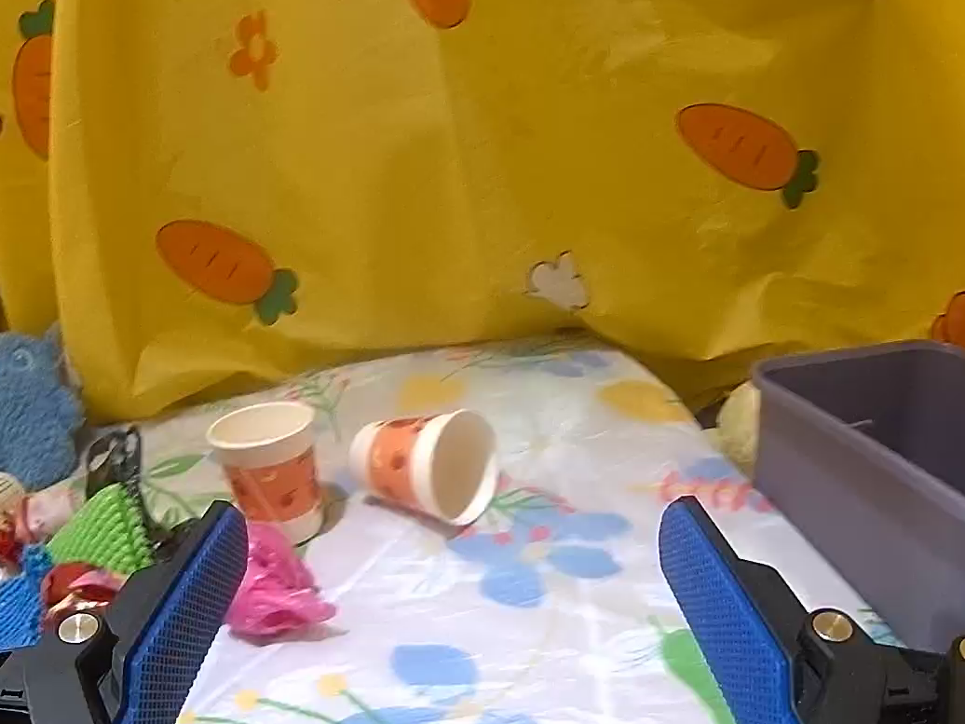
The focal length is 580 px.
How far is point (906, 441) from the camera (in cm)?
36.3
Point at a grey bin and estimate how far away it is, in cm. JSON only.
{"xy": [928, 522], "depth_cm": 17.5}
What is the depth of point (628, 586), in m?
0.28
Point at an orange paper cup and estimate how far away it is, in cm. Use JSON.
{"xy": [431, 463], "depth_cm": 32.9}
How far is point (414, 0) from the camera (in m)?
0.38
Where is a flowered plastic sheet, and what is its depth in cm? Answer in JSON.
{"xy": [513, 677], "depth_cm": 23.5}
